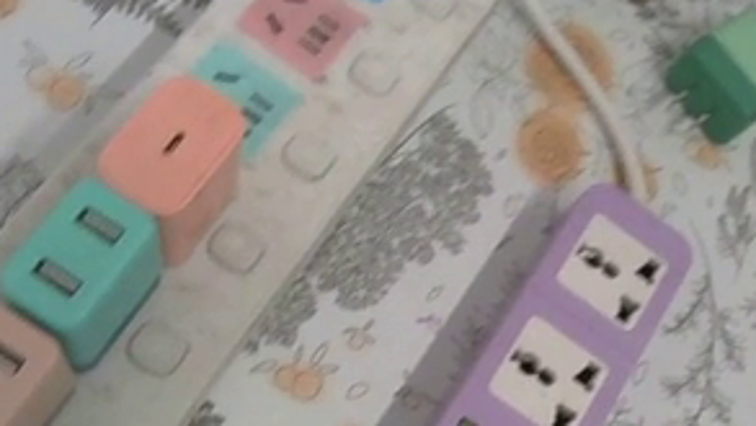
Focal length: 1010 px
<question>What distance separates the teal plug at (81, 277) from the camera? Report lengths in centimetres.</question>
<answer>26.3</answer>
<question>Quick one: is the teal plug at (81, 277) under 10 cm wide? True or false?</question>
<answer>True</answer>
